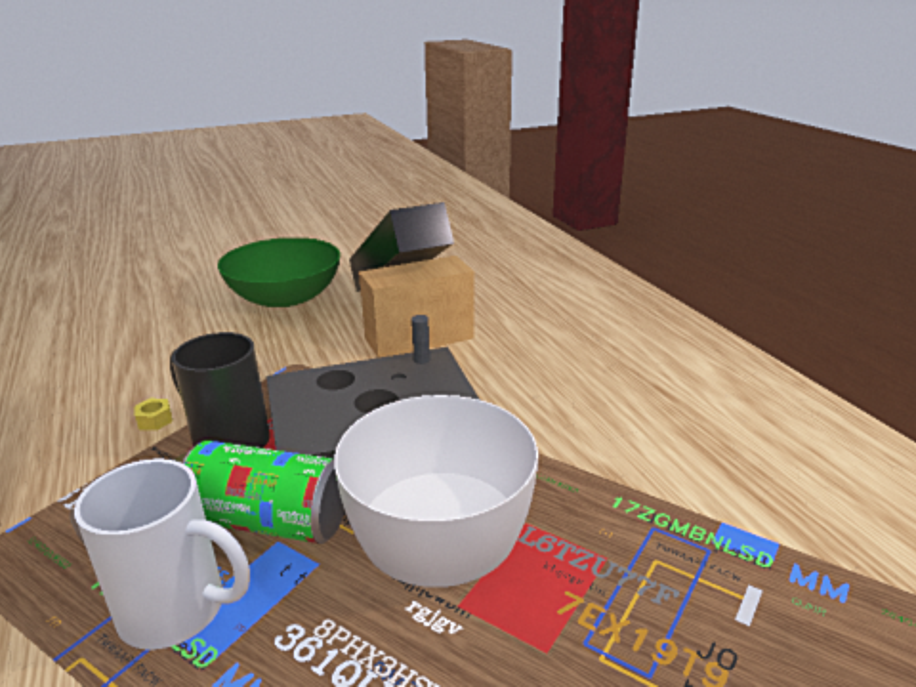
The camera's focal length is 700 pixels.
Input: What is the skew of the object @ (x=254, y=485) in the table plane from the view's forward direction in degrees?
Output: 76°.
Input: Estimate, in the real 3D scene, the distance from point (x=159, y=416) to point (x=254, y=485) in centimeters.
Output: 21.9 centimeters.
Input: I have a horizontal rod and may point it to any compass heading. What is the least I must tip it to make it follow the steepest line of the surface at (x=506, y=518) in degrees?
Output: 85°.
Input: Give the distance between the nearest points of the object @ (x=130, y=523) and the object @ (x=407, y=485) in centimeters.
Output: 7.8 centimeters.
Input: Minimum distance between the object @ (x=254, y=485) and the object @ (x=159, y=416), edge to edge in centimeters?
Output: 12.8 centimeters.
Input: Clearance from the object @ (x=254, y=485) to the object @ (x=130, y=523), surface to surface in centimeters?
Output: 2.6 centimeters.
